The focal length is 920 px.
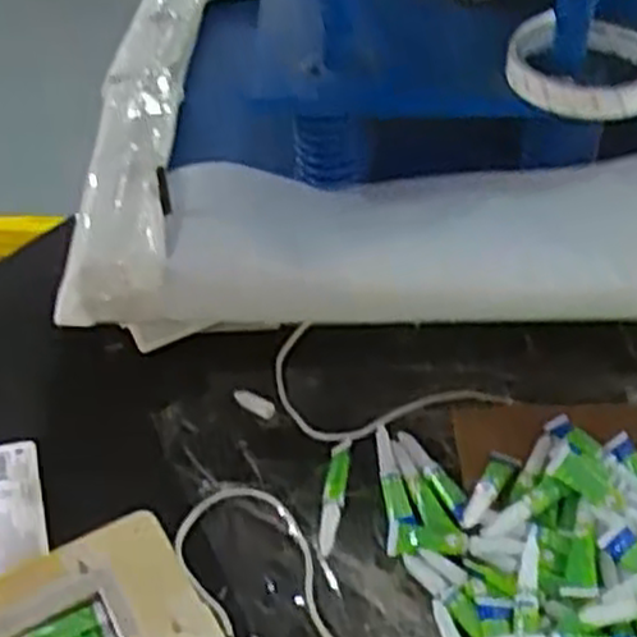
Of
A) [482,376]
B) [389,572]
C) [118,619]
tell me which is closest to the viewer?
[118,619]

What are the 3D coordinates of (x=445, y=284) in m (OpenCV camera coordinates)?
(0.072, -0.019, 0.518)

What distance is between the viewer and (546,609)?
52.7 cm

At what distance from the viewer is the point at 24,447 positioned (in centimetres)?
62.5

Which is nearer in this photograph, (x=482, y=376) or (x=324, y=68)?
(x=324, y=68)

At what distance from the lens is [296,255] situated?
0.530 metres

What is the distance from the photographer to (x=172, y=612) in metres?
0.507

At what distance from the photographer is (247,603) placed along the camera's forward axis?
1.835 ft

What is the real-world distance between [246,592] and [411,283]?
8.41 inches

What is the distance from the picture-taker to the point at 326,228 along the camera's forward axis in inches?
21.10

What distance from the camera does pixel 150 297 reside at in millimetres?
542

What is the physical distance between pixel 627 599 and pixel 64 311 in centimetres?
35.2

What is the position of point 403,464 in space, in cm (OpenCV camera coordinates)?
(5.6, 9.6, 61.2)

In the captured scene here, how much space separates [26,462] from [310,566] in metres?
0.203

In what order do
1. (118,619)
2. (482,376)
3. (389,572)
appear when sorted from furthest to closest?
1. (482,376)
2. (389,572)
3. (118,619)

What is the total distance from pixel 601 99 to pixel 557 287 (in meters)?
0.107

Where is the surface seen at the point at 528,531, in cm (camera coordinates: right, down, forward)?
(12.5, 12.7, 55.5)

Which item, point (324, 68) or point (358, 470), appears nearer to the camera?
point (324, 68)

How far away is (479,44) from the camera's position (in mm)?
562

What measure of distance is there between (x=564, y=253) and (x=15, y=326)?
432 mm

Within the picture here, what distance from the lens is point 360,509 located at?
59.5cm

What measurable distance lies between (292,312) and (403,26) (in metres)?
0.194
